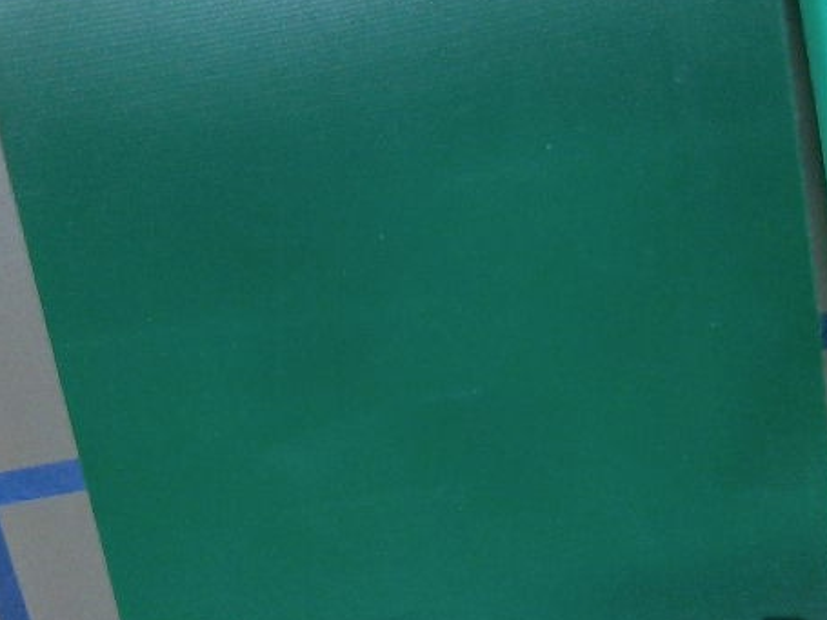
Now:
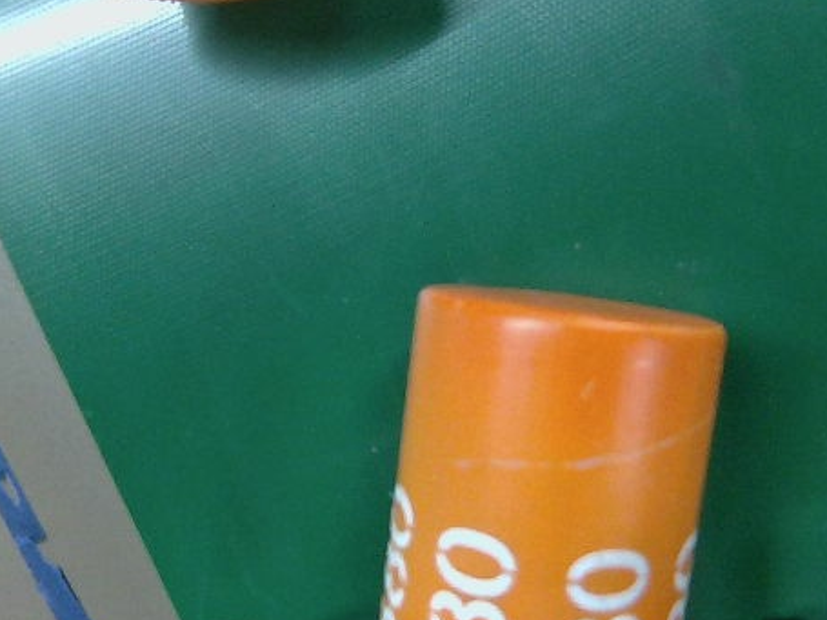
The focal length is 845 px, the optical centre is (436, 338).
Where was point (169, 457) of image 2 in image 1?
[50, 68]
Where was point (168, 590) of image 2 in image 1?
[20, 198]
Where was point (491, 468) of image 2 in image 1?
moved
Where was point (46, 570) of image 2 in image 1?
out of view
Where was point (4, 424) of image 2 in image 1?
out of view
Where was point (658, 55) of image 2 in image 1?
out of view
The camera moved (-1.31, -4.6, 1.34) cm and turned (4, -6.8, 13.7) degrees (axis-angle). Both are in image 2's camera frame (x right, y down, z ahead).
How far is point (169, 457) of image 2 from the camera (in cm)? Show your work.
In image 1: (50, 68)
Lens distortion: small
With the camera's turn undone = (50, 68) rotated by (-4, 6.8, -13.7) degrees = (128, 223)
Disparity in y = 223 − 457 = -234 px
Pixels from centre = 223 − 338 = -115 px
Depth = (focal length × move down − pixels from centre × move ahead) / disparity = (845 × (-4.6) − (-115) × 1.34) / (-234) = (-3887 − (-154.1)) / (-234) = -3732.9 / (-234) = 16.0 cm
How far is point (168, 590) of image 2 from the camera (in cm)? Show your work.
In image 1: (20, 198)
Lens distortion: small
With the camera's turn undone = (20, 198) rotated by (-4, 6.8, -13.7) degrees = (126, 348)
Disparity in y = 348 − 590 = -242 px
Pixels from centre = 348 − 338 = 10 px
Depth = (focal length × move down − pixels from centre × move ahead) / disparity = (845 × (-4.6) − 10 × 1.34) / (-242) = (-3887 − 13.4) / (-242) = -3900.4 / (-242) = 16.1 cm
